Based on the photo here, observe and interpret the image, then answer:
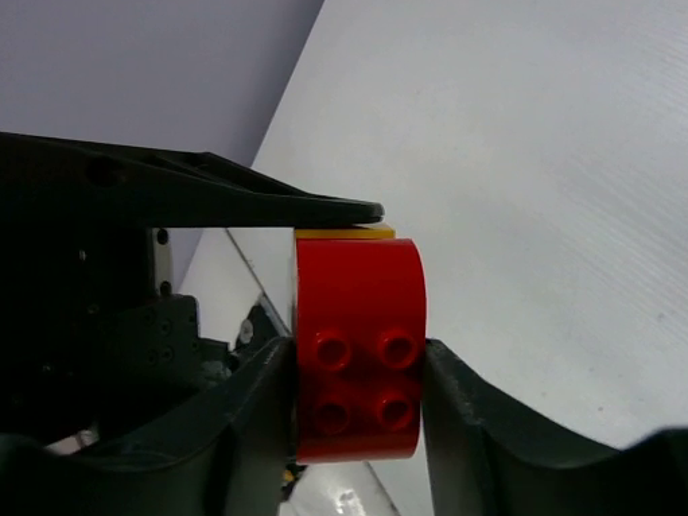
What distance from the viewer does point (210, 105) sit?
680 mm

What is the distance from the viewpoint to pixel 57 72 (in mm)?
577

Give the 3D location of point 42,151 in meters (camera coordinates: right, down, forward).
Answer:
(-0.073, -0.026, 0.130)

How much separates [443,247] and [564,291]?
0.369 ft

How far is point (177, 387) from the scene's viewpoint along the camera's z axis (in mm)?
197

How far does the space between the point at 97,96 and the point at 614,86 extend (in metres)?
0.534

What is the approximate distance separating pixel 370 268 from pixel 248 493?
0.061m

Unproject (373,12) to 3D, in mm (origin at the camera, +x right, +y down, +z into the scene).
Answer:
(31, -251, 548)

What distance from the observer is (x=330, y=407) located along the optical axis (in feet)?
0.432

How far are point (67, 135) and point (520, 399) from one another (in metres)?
0.563

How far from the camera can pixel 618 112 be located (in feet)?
1.119

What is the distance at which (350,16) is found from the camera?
1.898ft

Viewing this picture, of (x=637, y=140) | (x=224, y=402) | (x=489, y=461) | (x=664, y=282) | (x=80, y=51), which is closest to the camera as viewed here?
(x=489, y=461)

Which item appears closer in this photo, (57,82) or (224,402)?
(224,402)

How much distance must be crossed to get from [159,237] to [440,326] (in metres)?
0.279

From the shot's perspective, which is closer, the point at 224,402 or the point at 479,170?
the point at 224,402

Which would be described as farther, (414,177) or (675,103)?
(414,177)

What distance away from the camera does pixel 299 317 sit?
12.9 centimetres

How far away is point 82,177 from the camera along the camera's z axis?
5.30 inches

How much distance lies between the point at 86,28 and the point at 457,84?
15.58 inches

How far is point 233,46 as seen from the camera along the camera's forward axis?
650mm

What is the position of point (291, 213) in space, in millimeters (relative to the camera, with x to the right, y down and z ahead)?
(-15, -13, 154)

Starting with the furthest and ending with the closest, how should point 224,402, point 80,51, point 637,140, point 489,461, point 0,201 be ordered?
point 80,51 > point 637,140 > point 0,201 > point 224,402 > point 489,461
